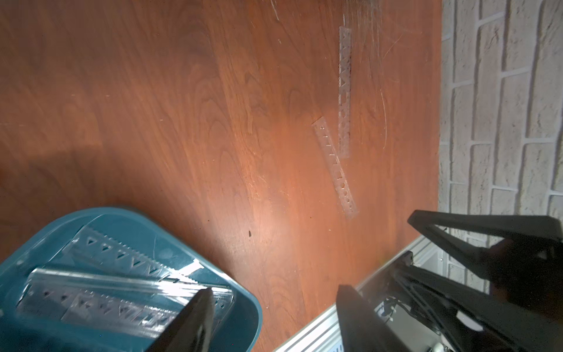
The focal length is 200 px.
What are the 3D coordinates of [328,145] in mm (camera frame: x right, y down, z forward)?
(94, -59, 359)

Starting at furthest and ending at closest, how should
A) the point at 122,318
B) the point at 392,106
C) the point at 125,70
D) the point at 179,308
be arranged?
the point at 392,106
the point at 179,308
the point at 122,318
the point at 125,70

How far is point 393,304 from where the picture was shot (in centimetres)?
52.0

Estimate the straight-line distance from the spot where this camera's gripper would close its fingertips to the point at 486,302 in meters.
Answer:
0.146

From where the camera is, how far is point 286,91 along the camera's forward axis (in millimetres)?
305

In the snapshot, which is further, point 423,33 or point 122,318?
point 423,33

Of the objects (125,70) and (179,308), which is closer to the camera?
(125,70)

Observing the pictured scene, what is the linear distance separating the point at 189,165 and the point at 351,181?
0.303 meters

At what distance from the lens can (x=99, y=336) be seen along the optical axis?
222 millimetres

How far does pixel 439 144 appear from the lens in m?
0.590

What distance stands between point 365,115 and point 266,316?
39.9 cm

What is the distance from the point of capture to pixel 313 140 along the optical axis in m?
0.342

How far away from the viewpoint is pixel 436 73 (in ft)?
1.647

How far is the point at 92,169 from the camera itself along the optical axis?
207 millimetres

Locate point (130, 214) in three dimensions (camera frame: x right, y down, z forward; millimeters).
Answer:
(-130, 28, 175)

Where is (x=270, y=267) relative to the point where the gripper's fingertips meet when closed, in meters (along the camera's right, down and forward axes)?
(-0.012, 0.086, 0.237)

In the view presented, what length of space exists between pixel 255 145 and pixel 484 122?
596 mm

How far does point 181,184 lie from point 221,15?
0.206 m

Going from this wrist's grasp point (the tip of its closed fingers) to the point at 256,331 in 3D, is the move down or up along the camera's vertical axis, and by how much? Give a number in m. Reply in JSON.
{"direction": "down", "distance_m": 0.131}

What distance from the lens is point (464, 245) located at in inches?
6.01

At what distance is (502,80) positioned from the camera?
0.450 metres

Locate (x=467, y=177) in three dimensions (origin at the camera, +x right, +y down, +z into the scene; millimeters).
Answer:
(541, -7, 560)

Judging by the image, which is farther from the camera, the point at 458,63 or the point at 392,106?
the point at 458,63

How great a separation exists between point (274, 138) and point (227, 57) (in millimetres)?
120

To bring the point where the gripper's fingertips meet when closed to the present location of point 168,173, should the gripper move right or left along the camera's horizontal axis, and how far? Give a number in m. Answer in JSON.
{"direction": "left", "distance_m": 0.134}

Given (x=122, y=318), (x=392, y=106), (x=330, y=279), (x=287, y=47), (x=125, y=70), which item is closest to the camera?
(x=125, y=70)

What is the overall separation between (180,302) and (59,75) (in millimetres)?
270
